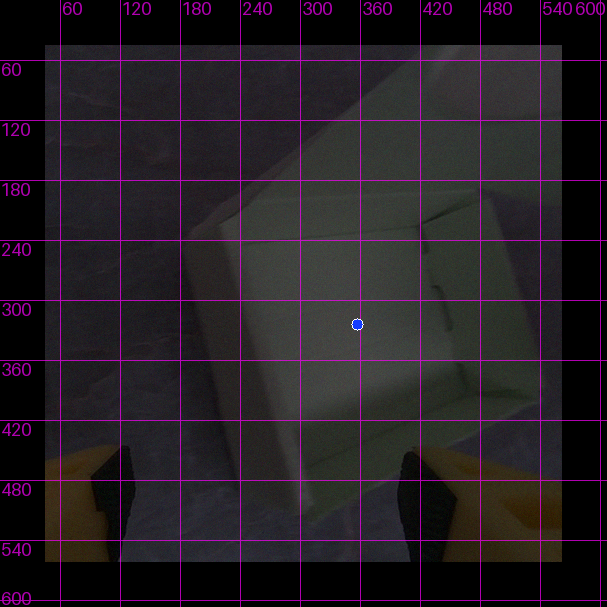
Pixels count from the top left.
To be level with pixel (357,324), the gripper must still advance 121 mm.
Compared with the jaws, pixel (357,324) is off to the right.
